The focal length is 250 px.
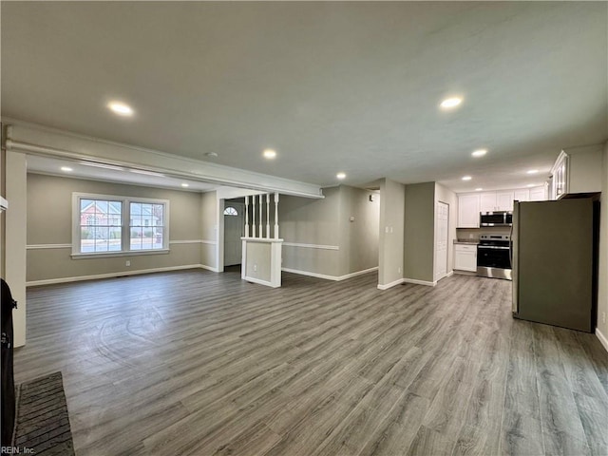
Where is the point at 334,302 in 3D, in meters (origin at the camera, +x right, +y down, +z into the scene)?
(0.57, 1.39, 4.63)

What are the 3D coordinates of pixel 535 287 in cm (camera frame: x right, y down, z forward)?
(354, 91, 381)

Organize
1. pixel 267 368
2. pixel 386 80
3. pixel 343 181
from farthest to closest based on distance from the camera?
pixel 343 181 → pixel 267 368 → pixel 386 80

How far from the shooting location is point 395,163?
14.1 ft

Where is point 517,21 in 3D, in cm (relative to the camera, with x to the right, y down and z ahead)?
(113, -110, 132)

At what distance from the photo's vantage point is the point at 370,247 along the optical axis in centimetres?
771

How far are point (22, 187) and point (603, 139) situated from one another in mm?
6964

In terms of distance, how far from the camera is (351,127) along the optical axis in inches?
108

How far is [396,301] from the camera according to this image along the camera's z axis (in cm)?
472

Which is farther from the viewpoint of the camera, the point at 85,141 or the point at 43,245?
the point at 43,245

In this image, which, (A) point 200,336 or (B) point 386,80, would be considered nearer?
(B) point 386,80

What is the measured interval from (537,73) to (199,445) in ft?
11.1

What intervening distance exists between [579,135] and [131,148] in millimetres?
5648

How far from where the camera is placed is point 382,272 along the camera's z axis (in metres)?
5.64

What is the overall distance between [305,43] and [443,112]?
1.57 metres

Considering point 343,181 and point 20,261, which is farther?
point 343,181

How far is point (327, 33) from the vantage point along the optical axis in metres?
1.40

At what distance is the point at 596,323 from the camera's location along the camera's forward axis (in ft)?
11.1

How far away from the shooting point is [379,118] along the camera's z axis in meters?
2.49

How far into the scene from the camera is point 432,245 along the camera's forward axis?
19.5 ft

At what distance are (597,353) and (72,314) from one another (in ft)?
22.8

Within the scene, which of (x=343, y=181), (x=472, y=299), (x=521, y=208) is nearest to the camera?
(x=521, y=208)

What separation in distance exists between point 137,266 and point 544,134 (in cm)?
887
